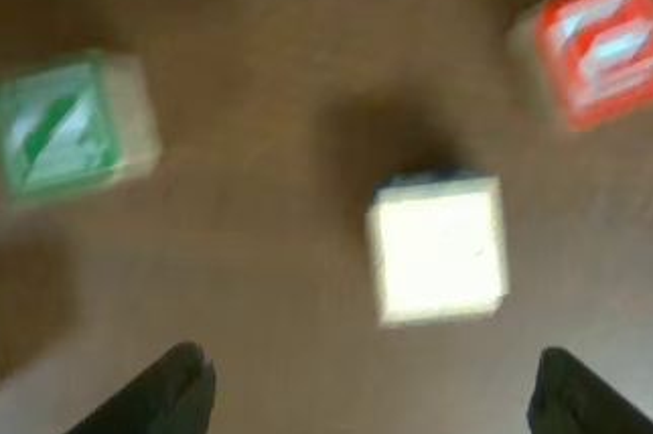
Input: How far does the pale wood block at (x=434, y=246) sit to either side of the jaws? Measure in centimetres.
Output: 1.7 cm to the right.
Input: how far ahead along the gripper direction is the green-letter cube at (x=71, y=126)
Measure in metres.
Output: Looks like 0.079 m.
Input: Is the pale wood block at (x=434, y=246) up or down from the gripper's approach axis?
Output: You'd move down.
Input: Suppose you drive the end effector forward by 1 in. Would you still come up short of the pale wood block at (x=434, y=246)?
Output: Yep.
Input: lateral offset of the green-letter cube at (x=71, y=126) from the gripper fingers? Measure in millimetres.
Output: 75 mm to the left.
